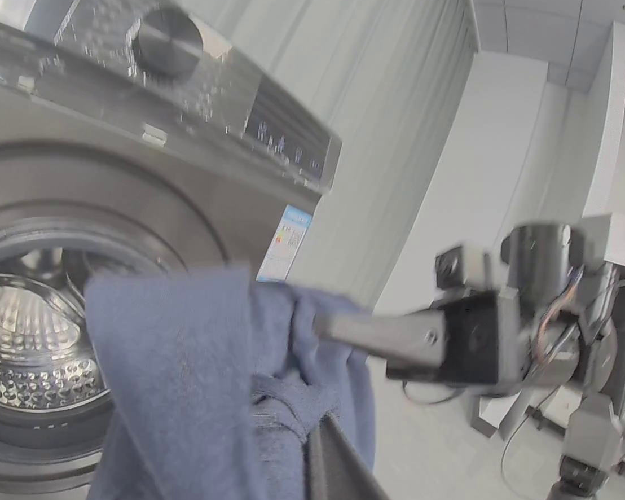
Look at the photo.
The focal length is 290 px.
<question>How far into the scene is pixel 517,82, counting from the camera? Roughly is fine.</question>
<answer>222 centimeters</answer>
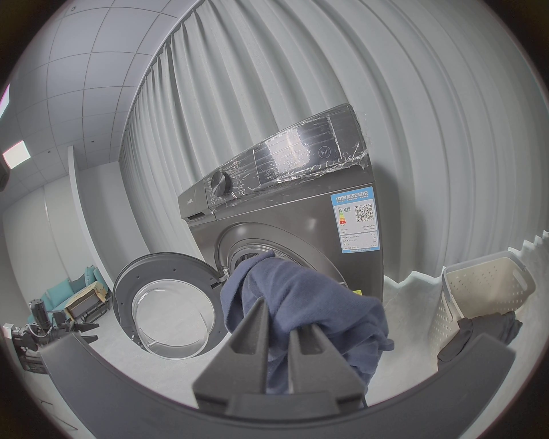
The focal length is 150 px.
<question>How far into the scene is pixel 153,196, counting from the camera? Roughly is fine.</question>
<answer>176 centimeters</answer>
